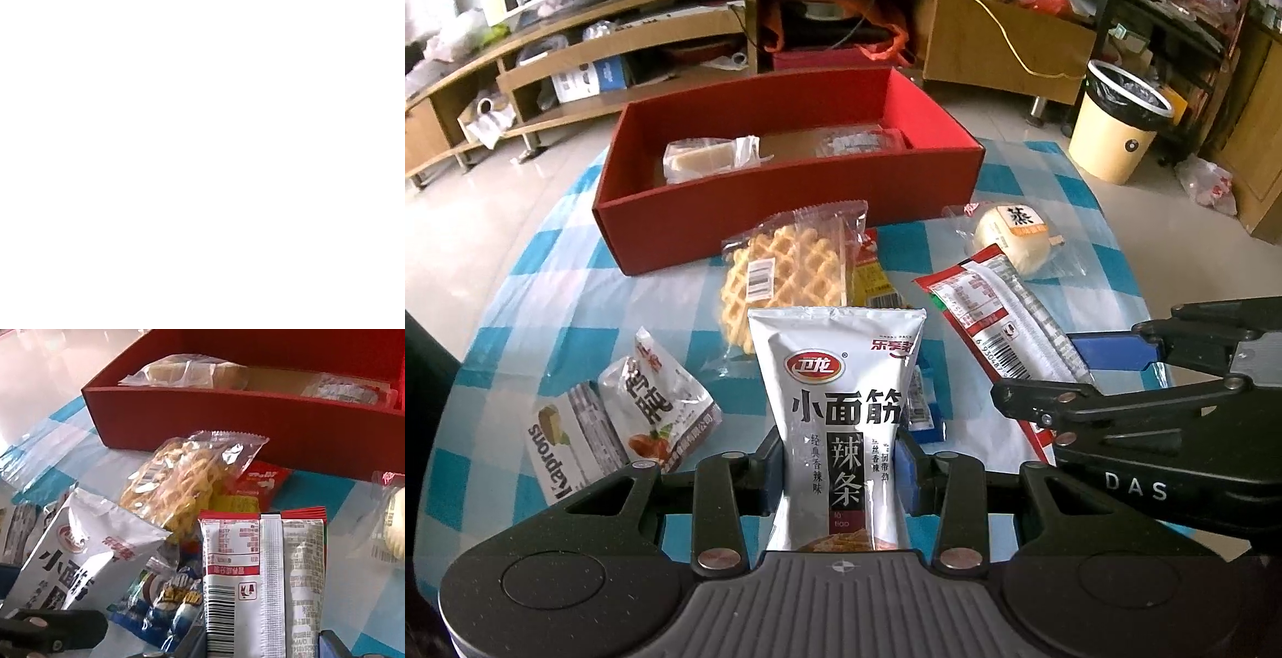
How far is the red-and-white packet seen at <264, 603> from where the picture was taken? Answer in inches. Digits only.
5.6
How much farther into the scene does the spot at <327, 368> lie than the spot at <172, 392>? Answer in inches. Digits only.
4.4
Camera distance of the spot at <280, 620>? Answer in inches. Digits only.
5.4
